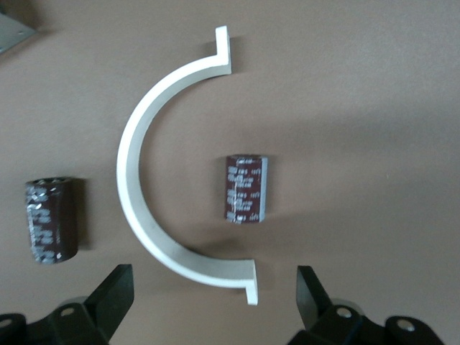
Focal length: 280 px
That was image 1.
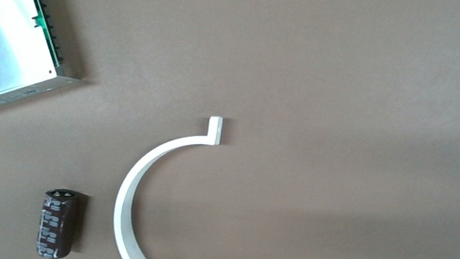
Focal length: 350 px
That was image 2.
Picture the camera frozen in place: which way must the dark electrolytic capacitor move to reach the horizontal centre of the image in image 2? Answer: Right
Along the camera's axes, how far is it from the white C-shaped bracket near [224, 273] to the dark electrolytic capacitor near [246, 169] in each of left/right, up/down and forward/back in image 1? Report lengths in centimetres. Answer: Right: 1.6 centimetres; up: 8.0 centimetres; back: 2.5 centimetres
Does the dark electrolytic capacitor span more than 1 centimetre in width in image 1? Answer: Yes
